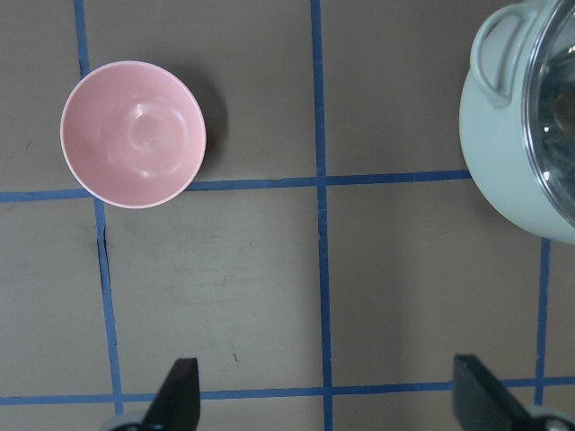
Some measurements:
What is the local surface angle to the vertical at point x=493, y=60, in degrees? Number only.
11
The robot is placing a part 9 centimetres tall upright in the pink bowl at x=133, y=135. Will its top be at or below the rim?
No.
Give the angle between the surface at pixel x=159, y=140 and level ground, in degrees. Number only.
1
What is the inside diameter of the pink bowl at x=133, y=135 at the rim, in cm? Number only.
13
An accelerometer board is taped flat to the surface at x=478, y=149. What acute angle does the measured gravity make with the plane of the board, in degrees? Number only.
3
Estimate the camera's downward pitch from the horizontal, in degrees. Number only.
83
